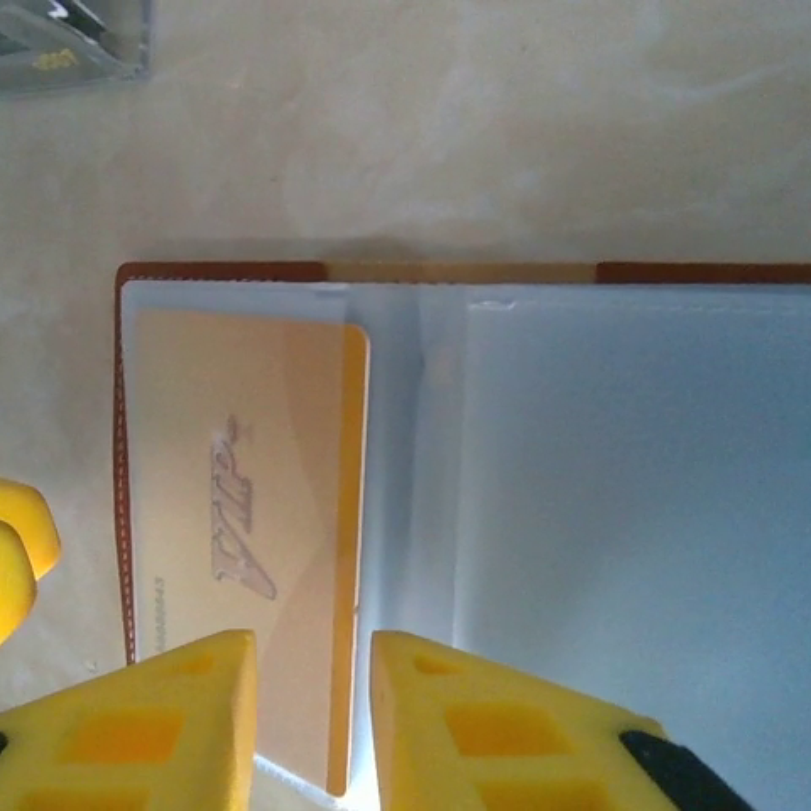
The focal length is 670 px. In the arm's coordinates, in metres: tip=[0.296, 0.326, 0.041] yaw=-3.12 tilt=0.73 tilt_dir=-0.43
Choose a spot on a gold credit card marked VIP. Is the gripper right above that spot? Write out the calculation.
Gold credit card marked VIP: at (242, 489)
Spot straight below the gripper: (387, 616)
Gap right in the picture ≈ -0.032 m
Gap up in the picture ≈ 0.017 m
Picture right, in the arm's axes = (cos(yaw), sin(yaw)) = (cos(-3.12), sin(-3.12)) = (-1.000, -0.022)
Picture up, in the arm's axes = (-sin(yaw), cos(yaw)) = (0.022, -1.000)
Move = gap right * picture right + gap up * picture up = -0.032 * (-1.000, -0.022) + 0.017 * (0.022, -1.000) = (0.032, -0.016) m
New position = tip + move = (0.296, 0.326) + (0.032, -0.016) = (0.328, 0.310) m
Length of the move = sqrt(0.032^2 + (-0.016)^2) = 0.036 m
Lined up (within 0.02 m)? 0.036 >= 0.02, so no
